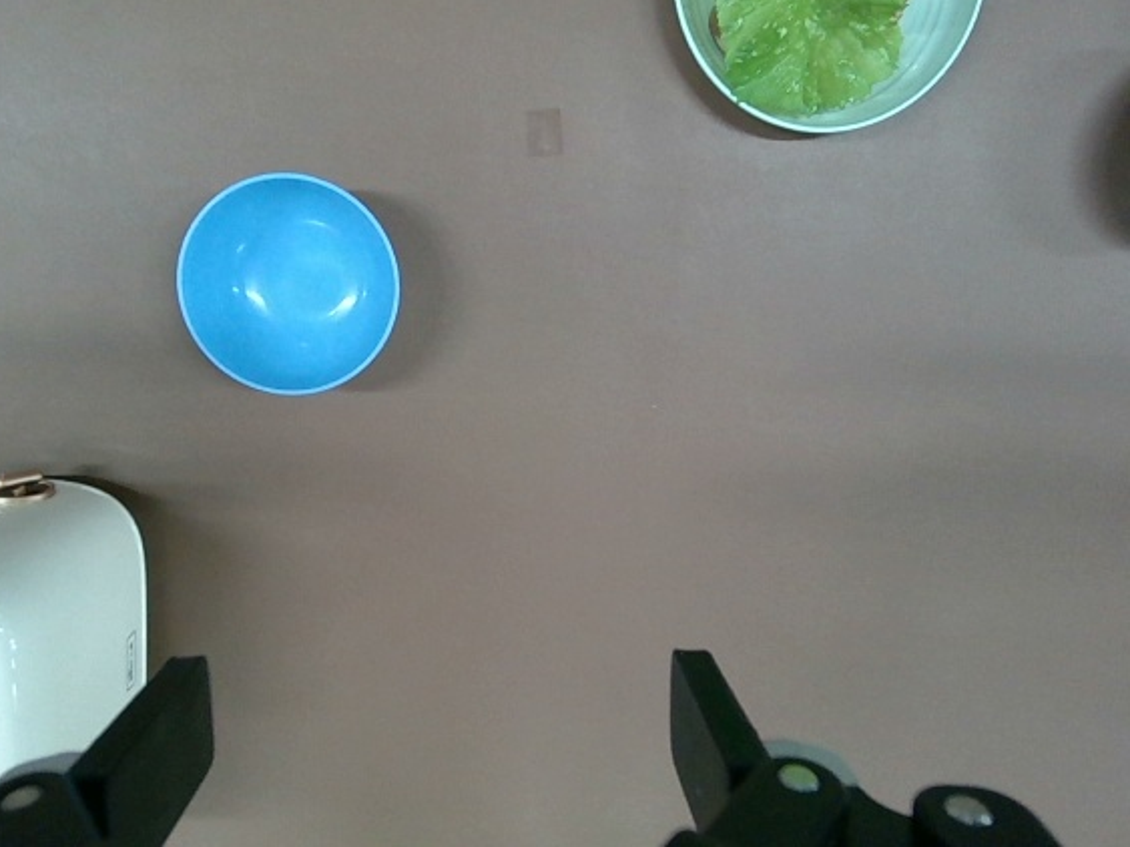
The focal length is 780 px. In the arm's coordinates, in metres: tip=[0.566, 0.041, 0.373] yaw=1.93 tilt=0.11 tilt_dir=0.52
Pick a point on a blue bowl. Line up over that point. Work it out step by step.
Blue bowl: at (290, 265)
Going straight down, the gripper lands at: (469, 358)
Offset right in the picture ≈ -0.116 m
Offset up in the picture ≈ 0.066 m
Picture right, in the arm's axes = (cos(yaw), sin(yaw)) = (cos(1.93), sin(1.93)) = (-0.352, 0.936)
Picture up, in the arm's axes = (-sin(yaw), cos(yaw)) = (-0.936, -0.352)
Move = offset right × picture right + offset up × picture up = -0.116 × (-0.352, 0.936) + 0.066 × (-0.936, -0.352) = (-0.021, -0.132) m
New position = tip + move = (0.566, 0.041) + (-0.021, -0.132) = (0.545, -0.091) m
Length of the move = √((-0.021)² + (-0.132)²) = 0.134 m
Already lined up (within 0.02 m)? 0.134 ≥ 0.02, so no
